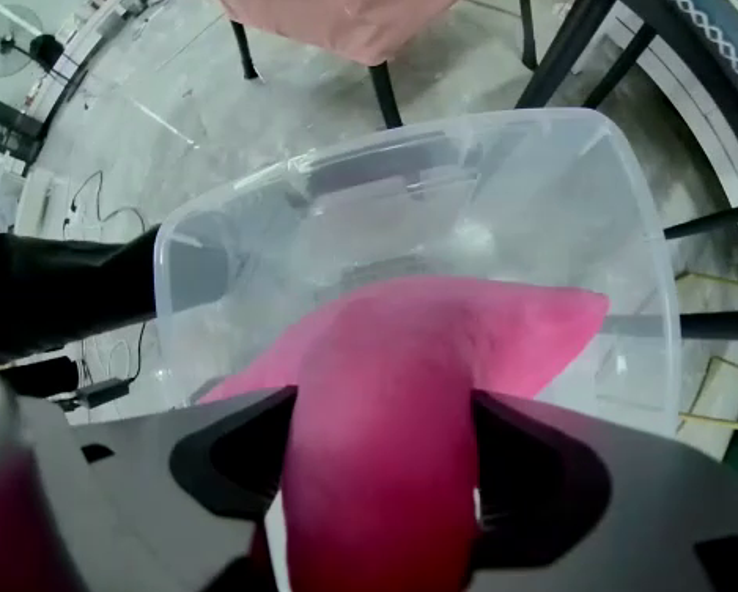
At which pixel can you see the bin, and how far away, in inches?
column 565, row 186, 7.2 inches

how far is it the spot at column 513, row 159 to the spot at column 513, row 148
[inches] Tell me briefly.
About 0.6 inches apart.

